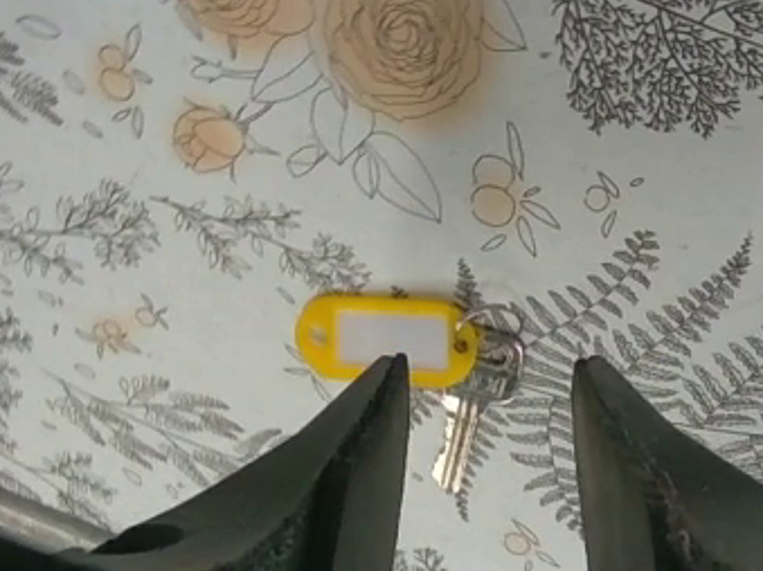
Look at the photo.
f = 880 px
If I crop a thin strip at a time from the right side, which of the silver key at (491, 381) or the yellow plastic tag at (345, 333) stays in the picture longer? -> The yellow plastic tag.
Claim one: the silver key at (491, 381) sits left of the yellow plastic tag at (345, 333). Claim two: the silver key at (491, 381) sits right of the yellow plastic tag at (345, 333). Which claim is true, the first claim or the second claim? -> The second claim.
